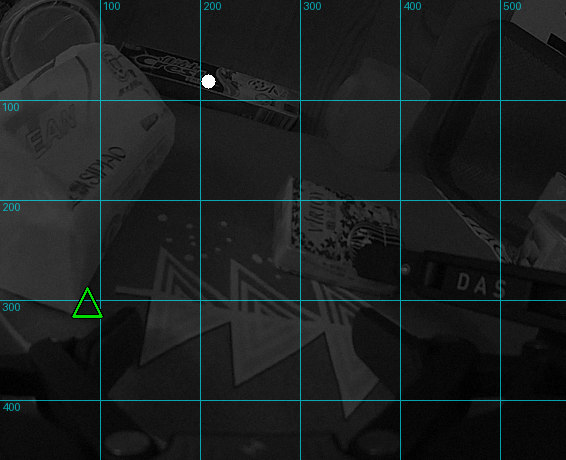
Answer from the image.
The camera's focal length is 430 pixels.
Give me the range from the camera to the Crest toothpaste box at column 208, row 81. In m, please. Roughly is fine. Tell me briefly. Looks like 0.41 m.
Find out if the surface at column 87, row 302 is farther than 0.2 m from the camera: no
